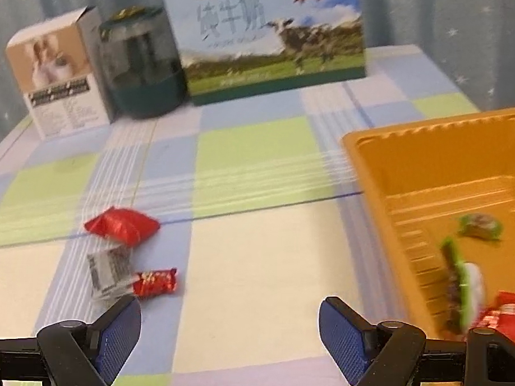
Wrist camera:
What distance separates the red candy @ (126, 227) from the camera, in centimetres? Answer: 40.2 centimetres
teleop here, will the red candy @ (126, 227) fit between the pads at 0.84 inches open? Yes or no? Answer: no
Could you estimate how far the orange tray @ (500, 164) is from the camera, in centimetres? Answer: 37.1 centimetres
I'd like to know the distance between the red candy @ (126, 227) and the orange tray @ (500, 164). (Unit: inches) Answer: 15.3 inches
